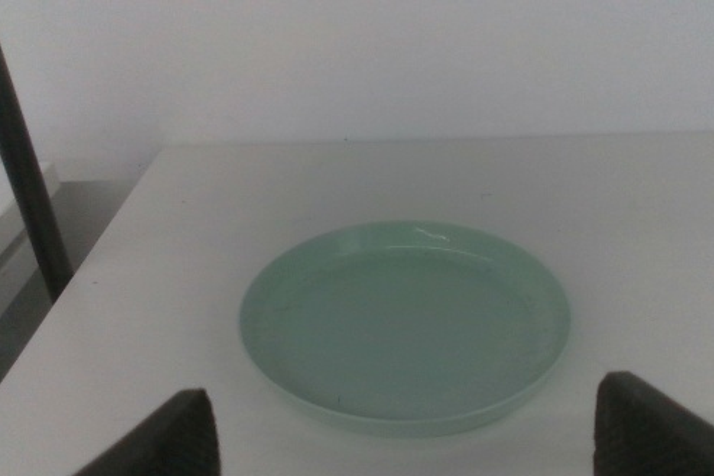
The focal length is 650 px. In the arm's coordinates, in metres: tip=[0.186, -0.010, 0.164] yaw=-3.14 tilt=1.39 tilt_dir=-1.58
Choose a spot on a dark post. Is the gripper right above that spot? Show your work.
Dark post: at (15, 145)
Going straight down, the gripper lands: below the image
Offset right in the image ≈ -0.224 m
Offset up in the image ≈ 0.286 m
Image right, in the arm's axes = (cos(yaw), sin(yaw)) = (cos(-3.14), sin(-3.14)) = (-1.000, -0.002)
Image up, in the arm's axes = (-sin(yaw), cos(yaw)) = (0.002, -1.000)
Move = offset right · image right + offset up · image up = -0.224 · (-1.000, -0.002) + 0.286 · (0.002, -1.000) = (0.225, -0.286) m
Target = tip + move = (0.186, -0.010) + (0.225, -0.286) = (0.411, -0.296) m
Length of the move = √(0.225² + (-0.286)²) = 0.364 m
Lined up (within 0.02 m)? 0.364 ≥ 0.02, so no
